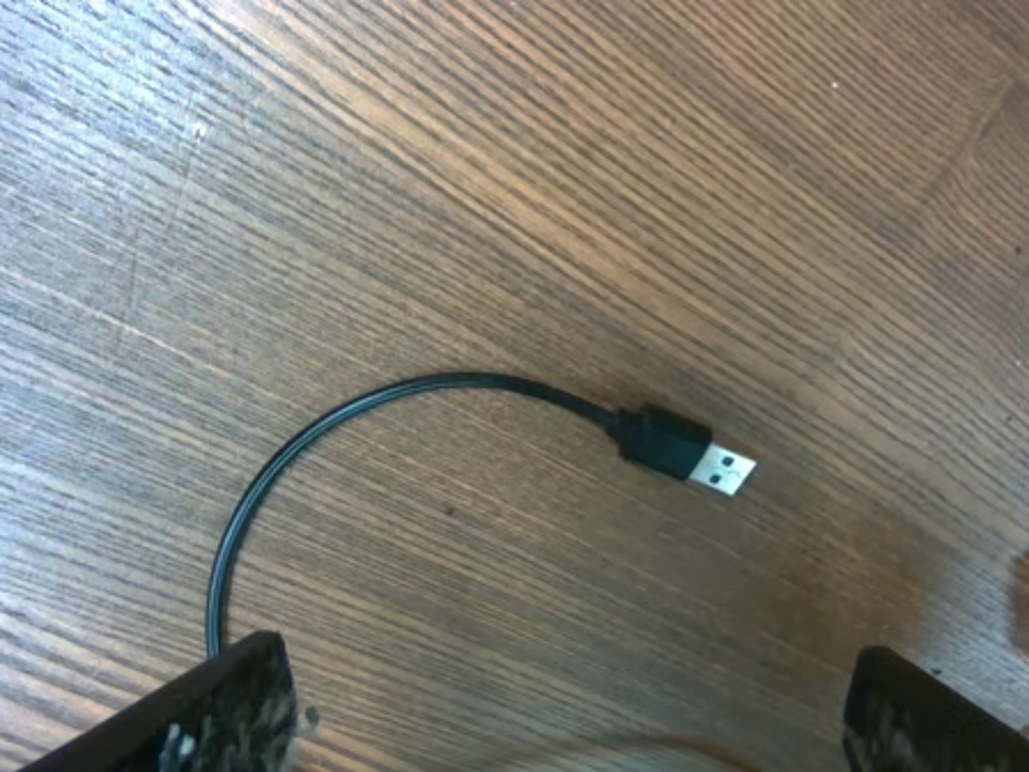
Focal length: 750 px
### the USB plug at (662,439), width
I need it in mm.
Approx. 14mm

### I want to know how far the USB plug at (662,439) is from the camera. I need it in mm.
Approx. 171mm

